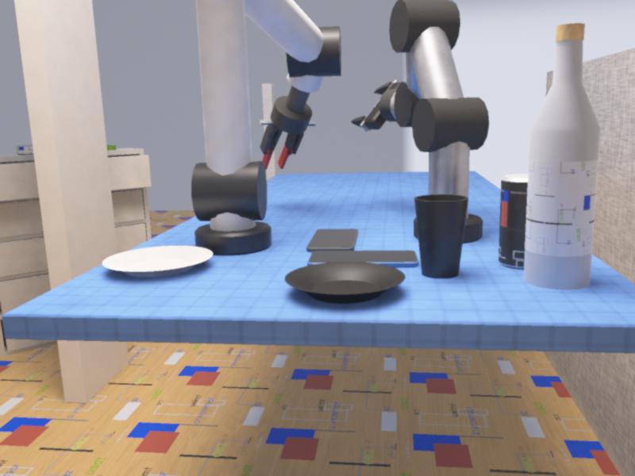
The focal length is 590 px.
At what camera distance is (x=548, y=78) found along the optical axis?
2006 millimetres

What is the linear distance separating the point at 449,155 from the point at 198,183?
0.40 metres

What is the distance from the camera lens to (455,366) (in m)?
1.98

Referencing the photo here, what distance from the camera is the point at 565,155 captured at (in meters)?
0.66

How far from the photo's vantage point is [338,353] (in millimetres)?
2116

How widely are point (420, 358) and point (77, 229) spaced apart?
3.946 ft

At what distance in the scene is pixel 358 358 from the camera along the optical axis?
2062 mm

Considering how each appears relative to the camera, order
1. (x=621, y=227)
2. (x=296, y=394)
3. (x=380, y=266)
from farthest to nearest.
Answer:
(x=296, y=394), (x=621, y=227), (x=380, y=266)

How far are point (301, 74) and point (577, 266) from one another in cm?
68.4

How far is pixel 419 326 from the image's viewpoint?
598mm

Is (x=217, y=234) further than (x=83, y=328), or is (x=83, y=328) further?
(x=217, y=234)

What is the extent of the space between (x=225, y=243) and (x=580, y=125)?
20.39 inches

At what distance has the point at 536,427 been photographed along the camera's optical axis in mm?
1585

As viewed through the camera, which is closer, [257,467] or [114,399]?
[257,467]

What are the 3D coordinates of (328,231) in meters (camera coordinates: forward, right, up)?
(1.037, 0.019, 0.012)

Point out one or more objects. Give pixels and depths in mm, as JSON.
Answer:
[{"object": "plate", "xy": [344, 281], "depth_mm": 736}, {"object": "bottle", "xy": [563, 174], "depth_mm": 663}, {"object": "phone", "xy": [367, 256], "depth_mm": 843}]

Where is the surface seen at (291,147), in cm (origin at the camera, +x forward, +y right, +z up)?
(133.2, -5.9, 20.5)

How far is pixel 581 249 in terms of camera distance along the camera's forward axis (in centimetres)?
68.0
